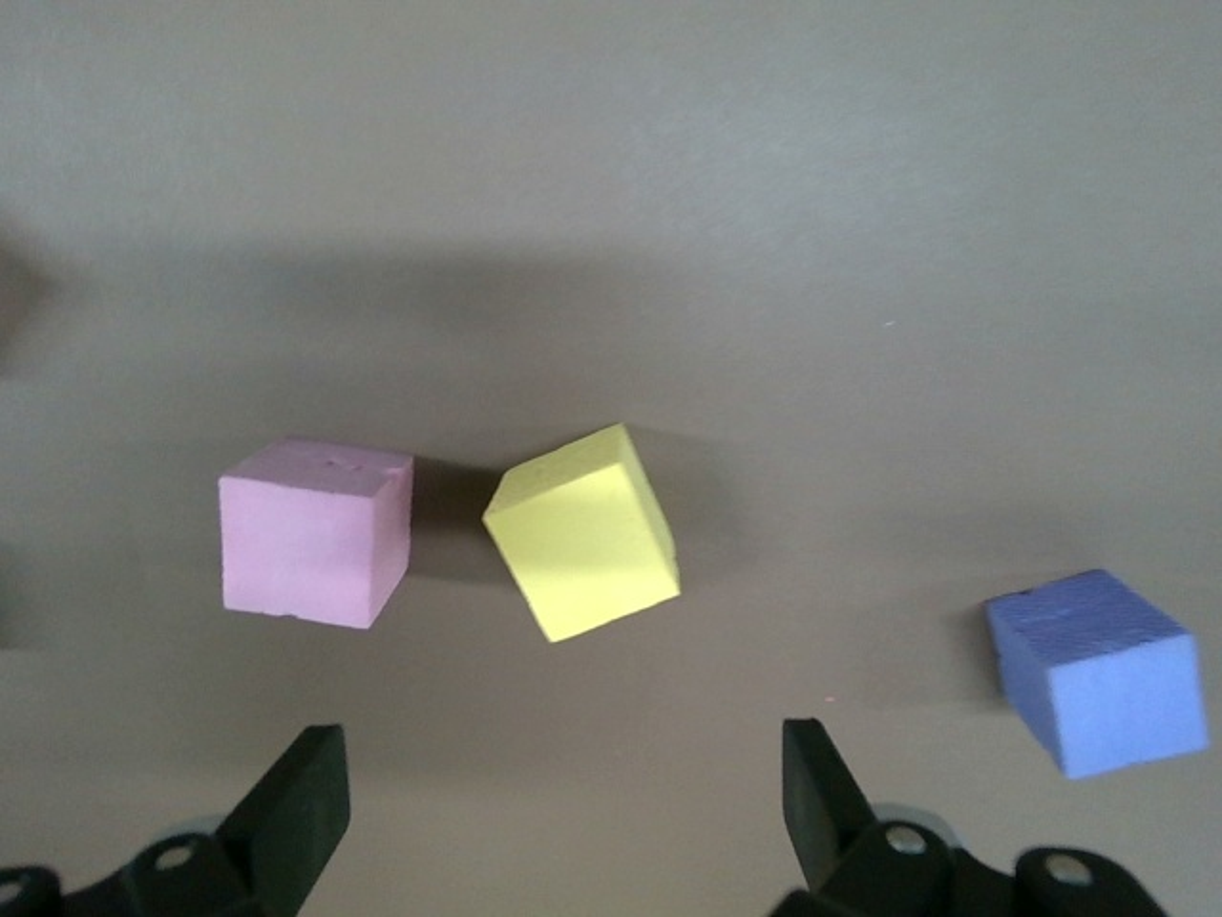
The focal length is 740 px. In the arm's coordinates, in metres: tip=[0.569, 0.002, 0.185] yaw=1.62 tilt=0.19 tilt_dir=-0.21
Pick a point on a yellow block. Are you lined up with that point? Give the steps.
Yellow block: pixel (583, 533)
Going straight down, the gripper lands at: (599, 516)
Offset right in the image ≈ -0.006 m
Offset up in the image ≈ -0.007 m
Image right, in the arm's axes = (cos(yaw), sin(yaw)) = (cos(1.62), sin(1.62)) = (-0.049, 0.999)
Image up, in the arm's axes = (-sin(yaw), cos(yaw)) = (-0.999, -0.049)
Move = offset right * image right + offset up * image up = -0.006 * (-0.049, 0.999) + (-0.007) * (-0.999, -0.049) = (0.007, -0.006) m
New position = tip + move = (0.569, 0.002) + (0.007, -0.006) = (0.576, -0.004) m
Length of the move = sqrt(0.007^2 + (-0.006)^2) = 0.009 m
Lined up (within 0.02 m)? 0.009 < 0.02, so yes
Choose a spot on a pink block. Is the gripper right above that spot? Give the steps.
Pink block: pixel (314, 533)
Going straight down, the gripper lands at: (599, 516)
Offset right in the image ≈ -0.114 m
Offset up in the image ≈ -0.006 m
Image right, in the arm's axes = (cos(yaw), sin(yaw)) = (cos(1.62), sin(1.62)) = (-0.049, 0.999)
Image up, in the arm's axes = (-sin(yaw), cos(yaw)) = (-0.999, -0.049)
Move = offset right * image right + offset up * image up = -0.114 * (-0.049, 0.999) + (-0.006) * (-0.999, -0.049) = (0.012, -0.114) m
New position = tip + move = (0.569, 0.002) + (0.012, -0.114) = (0.581, -0.112) m
Length of the move = sqrt(0.012^2 + (-0.114)^2) = 0.115 m
Lined up (within 0.02 m)? 0.115 >= 0.02, so no
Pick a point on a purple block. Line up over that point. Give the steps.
Purple block: pixel (1102, 671)
Going straight down, the gripper lands at: (599, 516)
Offset right in the image ≈ 0.206 m
Offset up in the image ≈ -0.068 m
Image right, in the arm's axes = (cos(yaw), sin(yaw)) = (cos(1.62), sin(1.62)) = (-0.049, 0.999)
Image up, in the arm's axes = (-sin(yaw), cos(yaw)) = (-0.999, -0.049)
Move = offset right * image right + offset up * image up = 0.206 * (-0.049, 0.999) + (-0.068) * (-0.999, -0.049) = (0.058, 0.209) m
New position = tip + move = (0.569, 0.002) + (0.058, 0.209) = (0.627, 0.211) m
Length of the move = sqrt(0.058^2 + 0.209^2) = 0.217 m
Already lined up (within 0.02 m)? 0.217 >= 0.02, so no
